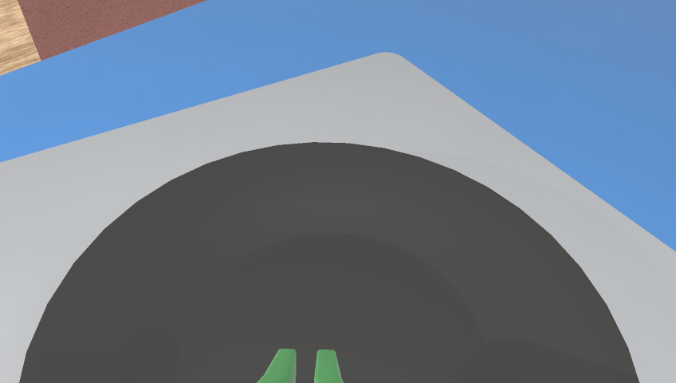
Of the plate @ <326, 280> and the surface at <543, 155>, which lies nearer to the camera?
plate @ <326, 280>
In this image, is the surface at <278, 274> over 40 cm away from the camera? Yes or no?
No
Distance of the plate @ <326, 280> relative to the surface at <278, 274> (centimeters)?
2.3
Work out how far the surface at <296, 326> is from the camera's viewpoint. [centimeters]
21.2
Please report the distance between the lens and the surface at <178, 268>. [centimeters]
22.2
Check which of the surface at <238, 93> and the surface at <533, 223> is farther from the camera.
surface at <238, 93>
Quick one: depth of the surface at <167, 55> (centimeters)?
37.1
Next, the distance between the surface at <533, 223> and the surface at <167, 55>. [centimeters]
28.6
